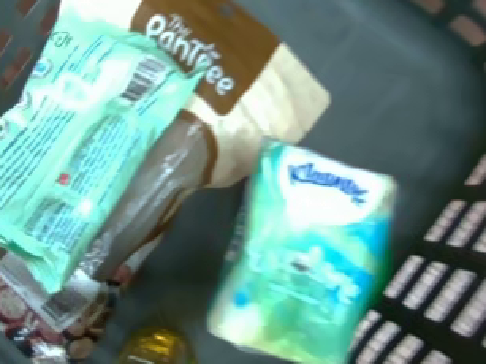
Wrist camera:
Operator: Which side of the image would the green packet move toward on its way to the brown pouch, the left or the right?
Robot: right
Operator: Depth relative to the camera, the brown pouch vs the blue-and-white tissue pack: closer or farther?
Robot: farther
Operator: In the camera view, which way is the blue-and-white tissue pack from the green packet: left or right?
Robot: right
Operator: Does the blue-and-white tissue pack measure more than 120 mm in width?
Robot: nope
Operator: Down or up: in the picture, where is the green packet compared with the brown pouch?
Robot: down
